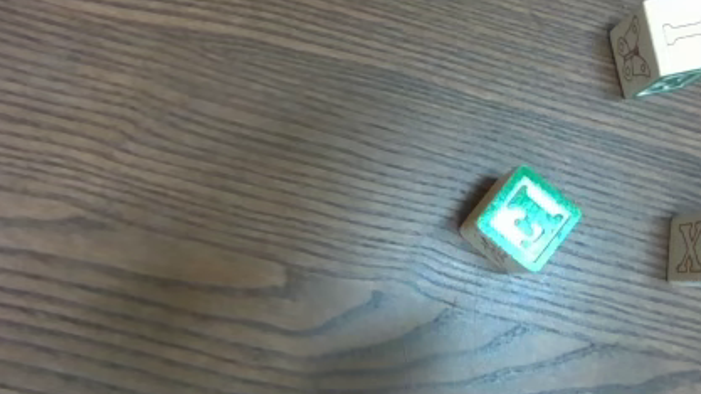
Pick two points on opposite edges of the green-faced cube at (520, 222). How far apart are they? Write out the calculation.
True span ≈ 3.3 cm
Edge pixels: (486, 194), (555, 250)
Apparent span = √((555 − 486)² + (250 − 194)²) = 89 px
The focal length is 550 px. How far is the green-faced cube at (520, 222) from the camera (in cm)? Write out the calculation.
Distance from the camera = focal length × true span ÷ apparent span = 550 × 3.3 ÷ 89 = 20.4 cm
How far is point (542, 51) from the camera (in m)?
0.238
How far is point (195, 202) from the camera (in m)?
0.220
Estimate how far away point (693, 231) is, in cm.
22.4
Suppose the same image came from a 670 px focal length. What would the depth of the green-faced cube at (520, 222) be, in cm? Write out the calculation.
Distance from the camera = focal length × true span ÷ apparent span = 670 × 3.3 ÷ 89 = 24.8 cm
